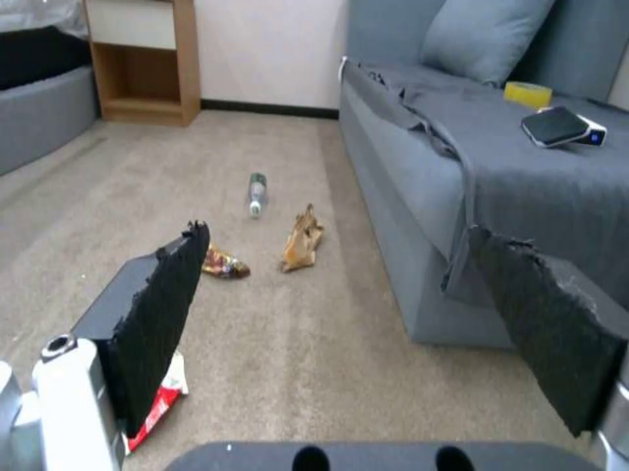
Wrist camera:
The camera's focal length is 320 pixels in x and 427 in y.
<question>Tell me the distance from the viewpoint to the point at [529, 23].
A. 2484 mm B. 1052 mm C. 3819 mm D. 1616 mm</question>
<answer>B.</answer>
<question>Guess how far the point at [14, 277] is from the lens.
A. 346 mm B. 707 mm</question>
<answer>B.</answer>
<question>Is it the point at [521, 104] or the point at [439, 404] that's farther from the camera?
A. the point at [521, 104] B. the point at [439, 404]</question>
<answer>A.</answer>
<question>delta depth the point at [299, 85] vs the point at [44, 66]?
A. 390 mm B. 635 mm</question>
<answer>B.</answer>
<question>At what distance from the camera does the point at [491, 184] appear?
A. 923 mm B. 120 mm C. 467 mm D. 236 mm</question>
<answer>C.</answer>
